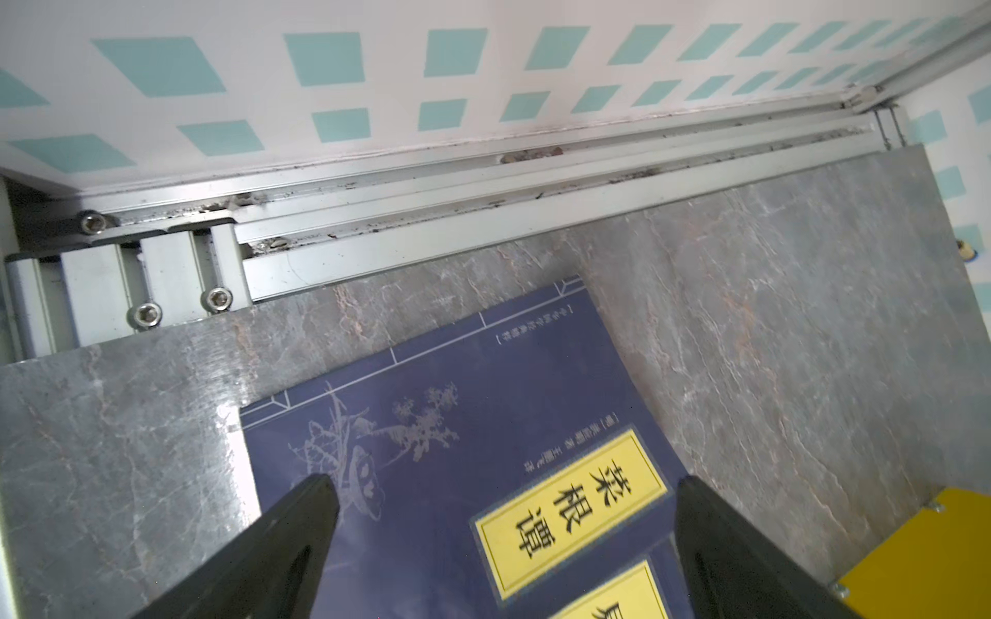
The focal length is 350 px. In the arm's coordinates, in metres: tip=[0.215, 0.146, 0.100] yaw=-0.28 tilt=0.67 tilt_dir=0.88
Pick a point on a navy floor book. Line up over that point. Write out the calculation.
Navy floor book: at (490, 445)
Where the gripper would land: (450, 436)
Error right in the image ≈ 0.019 m
Error up in the image ≈ -0.006 m
Image right, in the arm's axes = (cos(yaw), sin(yaw)) = (cos(-0.28), sin(-0.28)) = (0.961, -0.276)
Image up, in the arm's axes = (-sin(yaw), cos(yaw)) = (0.276, 0.961)
Move = error right × image right + error up × image up = 0.019 × (0.961, -0.276) + (-0.006) × (0.276, 0.961) = (0.017, -0.011) m
Target = tip + move = (0.215, 0.146) + (0.017, -0.011) = (0.232, 0.135) m
Length of the move = √(0.017² + (-0.011)²) = 0.02025 m
Lined up before moving (within 0.02 m)? 0.02025 ≥ 0.02, so no
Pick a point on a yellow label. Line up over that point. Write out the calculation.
Yellow label: at (569, 510)
Where the gripper would land: (450, 436)
Error right in the image ≈ 0.055 m
Error up in the image ≈ -0.033 m
Image right, in the arm's axes = (cos(yaw), sin(yaw)) = (cos(-0.28), sin(-0.28)) = (0.961, -0.276)
Image up, in the arm's axes = (-sin(yaw), cos(yaw)) = (0.276, 0.961)
Move = error right × image right + error up × image up = 0.055 × (0.961, -0.276) + (-0.033) × (0.276, 0.961) = (0.044, -0.047) m
Target = tip + move = (0.215, 0.146) + (0.044, -0.047) = (0.259, 0.099) m
Length of the move = √(0.044² + (-0.047)²) = 0.064 m
Lined up before moving (within 0.02 m)? 0.064 ≥ 0.02, so no
